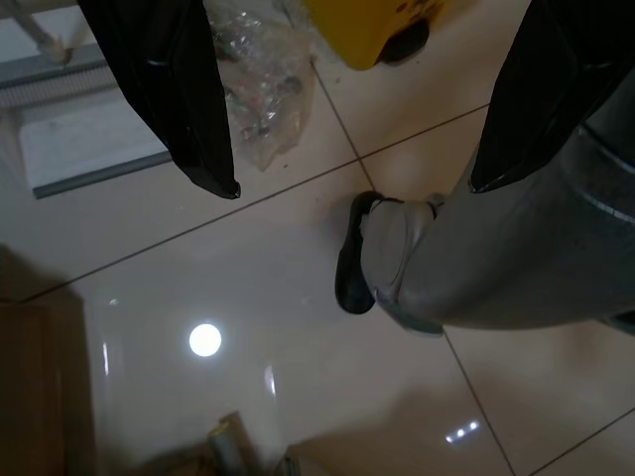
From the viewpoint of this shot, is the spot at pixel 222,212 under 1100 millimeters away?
yep
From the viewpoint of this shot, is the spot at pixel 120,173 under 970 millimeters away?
yep
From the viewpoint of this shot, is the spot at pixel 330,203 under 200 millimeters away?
nope
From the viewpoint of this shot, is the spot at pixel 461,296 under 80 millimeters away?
nope
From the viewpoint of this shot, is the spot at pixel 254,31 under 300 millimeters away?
nope
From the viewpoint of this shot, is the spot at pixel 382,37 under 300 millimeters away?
nope
